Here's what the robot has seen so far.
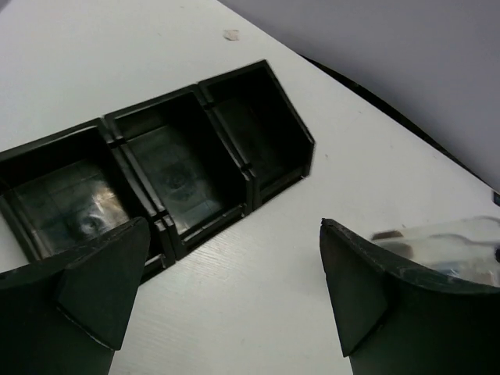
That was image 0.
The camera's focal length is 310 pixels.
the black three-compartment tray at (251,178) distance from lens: 38.6 cm
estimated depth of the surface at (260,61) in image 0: 42.8 cm
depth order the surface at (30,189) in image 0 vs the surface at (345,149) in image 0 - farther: The surface at (345,149) in image 0
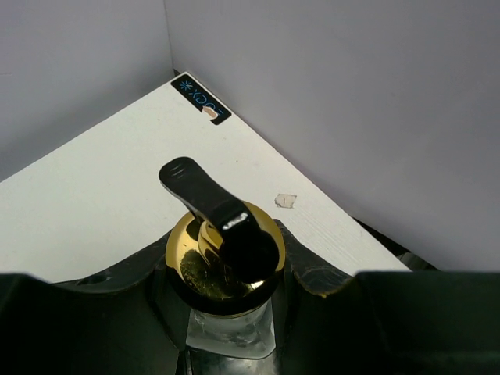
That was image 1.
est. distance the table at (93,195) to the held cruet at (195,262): 34.4 cm
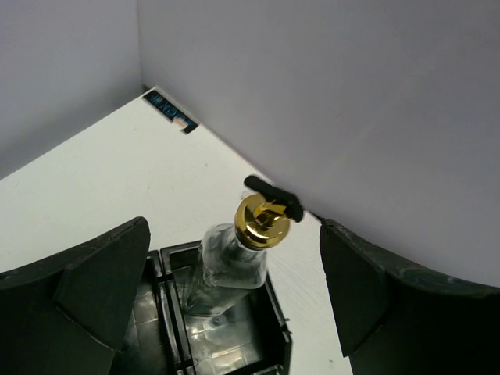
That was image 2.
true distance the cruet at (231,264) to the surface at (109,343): 13.5 cm
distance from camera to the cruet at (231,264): 23.7 cm
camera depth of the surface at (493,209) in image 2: 36.2 cm
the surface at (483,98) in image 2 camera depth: 29.6 cm
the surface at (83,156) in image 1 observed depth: 41.7 cm
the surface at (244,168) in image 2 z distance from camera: 53.1 cm
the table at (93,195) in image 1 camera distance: 39.5 cm
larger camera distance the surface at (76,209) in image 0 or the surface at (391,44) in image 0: The surface at (391,44) in image 0
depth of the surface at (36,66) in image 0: 38.3 cm
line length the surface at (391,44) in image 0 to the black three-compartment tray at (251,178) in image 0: 38.6 cm
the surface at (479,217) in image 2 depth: 38.0 cm
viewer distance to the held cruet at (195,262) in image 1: 10.1 cm
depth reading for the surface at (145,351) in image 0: 35.6 cm
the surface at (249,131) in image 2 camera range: 50.6 cm
